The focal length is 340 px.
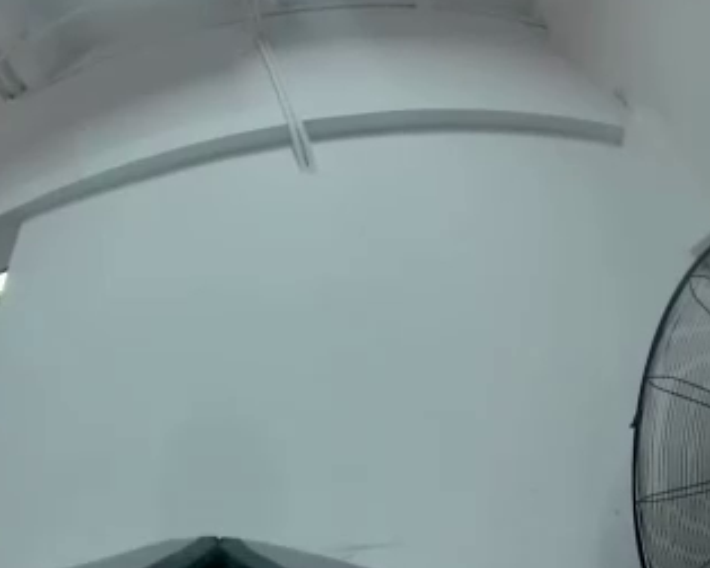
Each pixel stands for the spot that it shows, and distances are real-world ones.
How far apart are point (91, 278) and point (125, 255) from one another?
0.116m

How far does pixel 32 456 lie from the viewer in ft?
1.545

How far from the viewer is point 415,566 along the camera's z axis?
0.500 meters

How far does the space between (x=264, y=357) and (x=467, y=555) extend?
21.71 inches

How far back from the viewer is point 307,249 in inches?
32.47

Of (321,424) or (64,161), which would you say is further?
(64,161)

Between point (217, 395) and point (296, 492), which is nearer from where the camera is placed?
point (296, 492)

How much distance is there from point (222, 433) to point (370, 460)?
11.55 inches

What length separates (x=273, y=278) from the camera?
0.775m

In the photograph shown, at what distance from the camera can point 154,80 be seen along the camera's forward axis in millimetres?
1215

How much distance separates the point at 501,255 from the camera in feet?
2.860

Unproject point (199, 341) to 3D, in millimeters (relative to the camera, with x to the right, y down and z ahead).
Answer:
(-330, 116, 676)

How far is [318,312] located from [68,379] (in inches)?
24.56

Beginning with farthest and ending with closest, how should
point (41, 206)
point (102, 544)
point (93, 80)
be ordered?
point (93, 80)
point (41, 206)
point (102, 544)

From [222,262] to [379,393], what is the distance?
472 mm

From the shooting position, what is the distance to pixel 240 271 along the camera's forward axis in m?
0.779

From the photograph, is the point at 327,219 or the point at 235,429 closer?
the point at 235,429

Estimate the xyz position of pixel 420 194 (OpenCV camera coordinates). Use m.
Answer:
(0.172, -0.229, 0.948)

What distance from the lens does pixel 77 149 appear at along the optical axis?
0.975m

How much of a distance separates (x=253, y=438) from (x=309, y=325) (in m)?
0.264

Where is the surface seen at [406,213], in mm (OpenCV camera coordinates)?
(130, -176, 910)

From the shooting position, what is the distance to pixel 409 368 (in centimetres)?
69.5

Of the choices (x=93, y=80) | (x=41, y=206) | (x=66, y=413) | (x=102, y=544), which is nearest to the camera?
(x=102, y=544)
